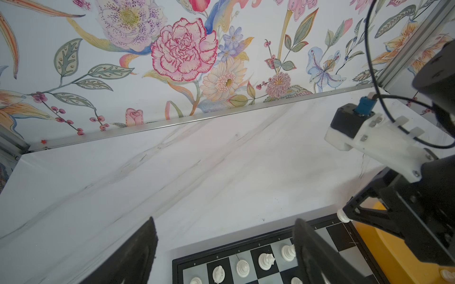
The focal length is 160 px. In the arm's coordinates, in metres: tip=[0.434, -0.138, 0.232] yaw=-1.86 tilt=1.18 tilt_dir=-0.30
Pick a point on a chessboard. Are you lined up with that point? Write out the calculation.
Chessboard: pixel (198, 264)
Going straight down, the gripper lands at: (219, 264)
Error right in the picture: about -0.033 m
Error up in the picture: about 0.001 m
Picture right, in the arm's axes = (cos(yaw), sin(yaw)) = (cos(-1.86), sin(-1.86)) = (-0.285, -0.958)
Picture up, in the arm's axes = (-sin(yaw), cos(yaw)) = (0.958, -0.285)
Move = error right * picture right + error up * picture up = -0.033 * (-0.285, -0.958) + 0.001 * (0.958, -0.285) = (0.010, 0.031) m
Goal = tip + move = (0.434, -0.138) + (0.010, 0.031) = (0.444, -0.107) m
Distance to move = sqrt(0.010^2 + 0.031^2) = 0.033 m
Lined up (within 0.02 m)? 0.033 >= 0.02, so no
